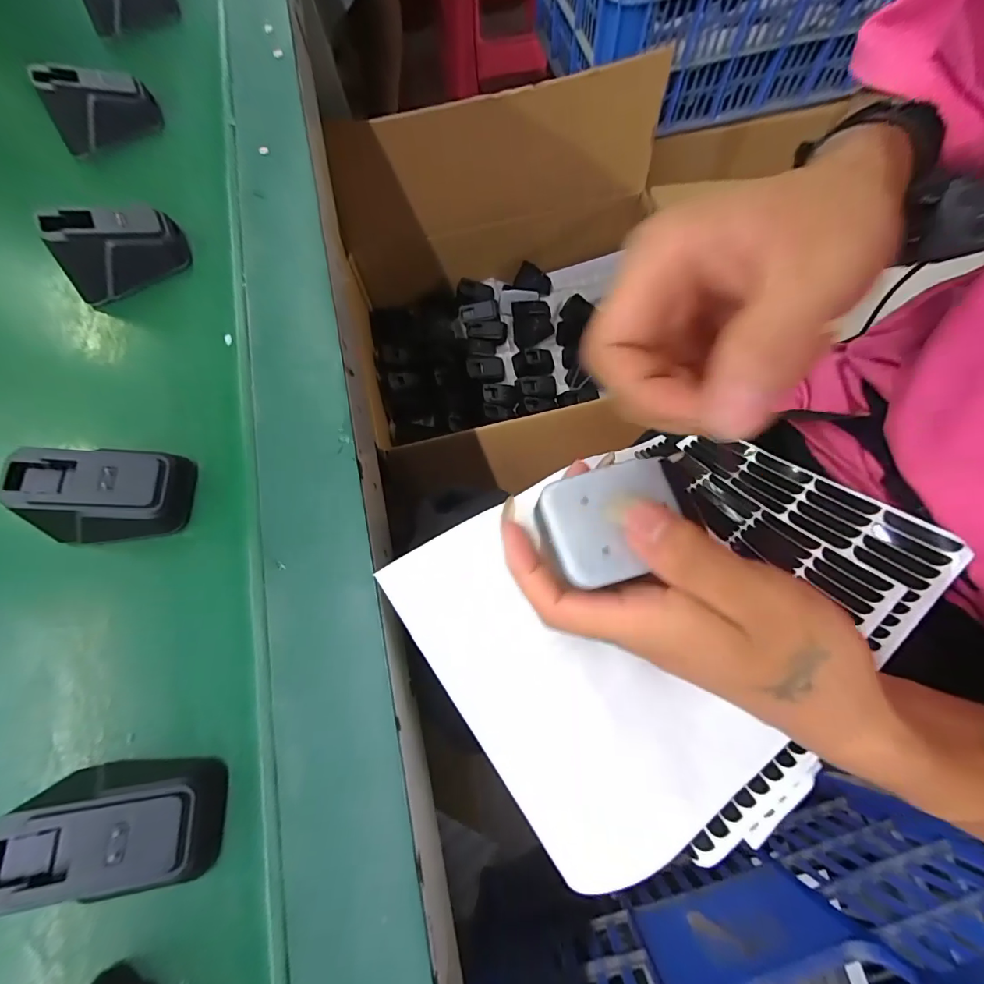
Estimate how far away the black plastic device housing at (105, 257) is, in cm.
27.8
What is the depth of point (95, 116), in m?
0.314
